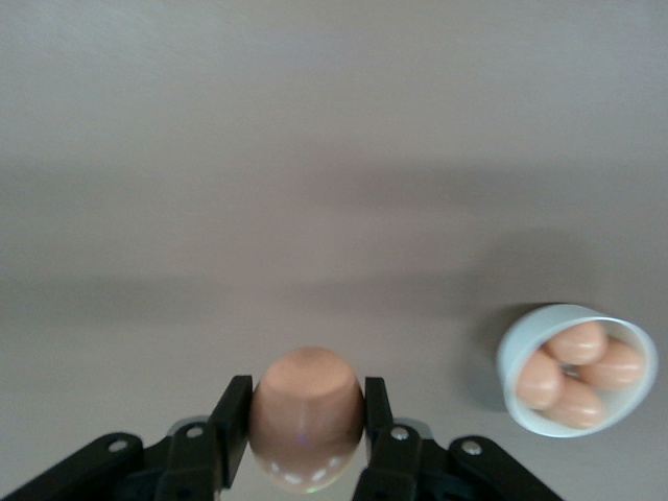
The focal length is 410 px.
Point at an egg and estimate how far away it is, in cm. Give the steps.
Pixel: (539, 386)
Edge pixels: (525, 405), (555, 360)
Apparent span = √((555 − 525)² + (405 − 360)²) = 54 px
Real span ≈ 4.3 cm
Depth = focal length × real span / apparent span = 410 × 4.3 / 54 = 32.6 cm
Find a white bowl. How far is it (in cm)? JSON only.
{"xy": [546, 320], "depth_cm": 32.1}
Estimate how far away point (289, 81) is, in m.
0.27
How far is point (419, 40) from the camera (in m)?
0.27
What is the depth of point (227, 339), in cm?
34.2
